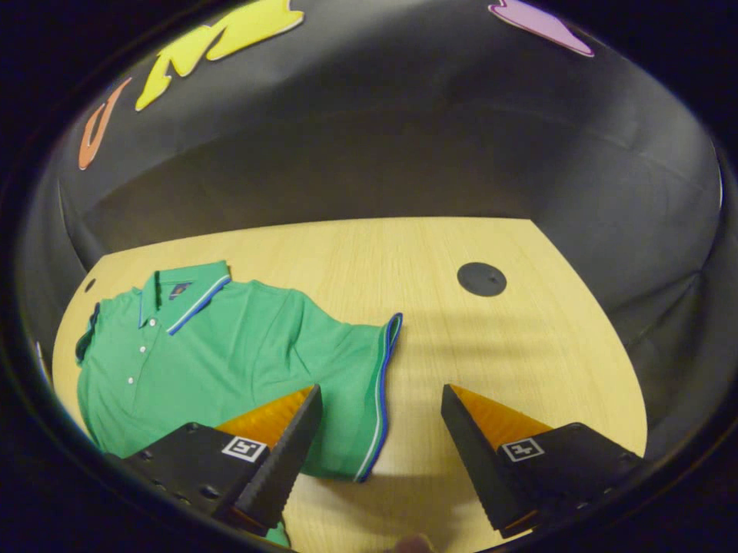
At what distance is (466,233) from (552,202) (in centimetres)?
16.6

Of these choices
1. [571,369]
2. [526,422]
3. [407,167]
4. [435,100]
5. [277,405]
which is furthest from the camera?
[407,167]

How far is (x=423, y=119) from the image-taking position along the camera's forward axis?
21.8 centimetres

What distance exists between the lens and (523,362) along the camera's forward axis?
0.529 ft

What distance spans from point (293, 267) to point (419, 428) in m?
0.23

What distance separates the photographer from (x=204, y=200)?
30.8 cm

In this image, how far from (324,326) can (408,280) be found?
100mm

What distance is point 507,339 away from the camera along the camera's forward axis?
182 mm

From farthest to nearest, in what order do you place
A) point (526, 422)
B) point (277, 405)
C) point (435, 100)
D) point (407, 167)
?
point (407, 167), point (435, 100), point (277, 405), point (526, 422)

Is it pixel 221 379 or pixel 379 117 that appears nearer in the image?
pixel 221 379

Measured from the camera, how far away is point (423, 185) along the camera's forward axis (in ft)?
0.99

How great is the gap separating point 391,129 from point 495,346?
27.5 cm

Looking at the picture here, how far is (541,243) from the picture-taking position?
289mm

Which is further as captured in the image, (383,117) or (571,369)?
(383,117)

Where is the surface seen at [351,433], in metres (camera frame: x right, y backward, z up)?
(-0.014, -0.135, -0.121)

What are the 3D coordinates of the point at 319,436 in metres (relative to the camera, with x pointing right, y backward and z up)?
(-0.037, -0.133, -0.125)

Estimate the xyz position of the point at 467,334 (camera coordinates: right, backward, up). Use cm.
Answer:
(8.3, -19.2, -5.6)

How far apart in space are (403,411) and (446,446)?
0.141ft

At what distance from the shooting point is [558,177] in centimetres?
24.9

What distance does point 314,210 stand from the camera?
1.123 feet

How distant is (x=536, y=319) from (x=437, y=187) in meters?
0.23

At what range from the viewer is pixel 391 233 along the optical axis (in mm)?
323

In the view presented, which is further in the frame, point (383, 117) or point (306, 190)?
point (306, 190)
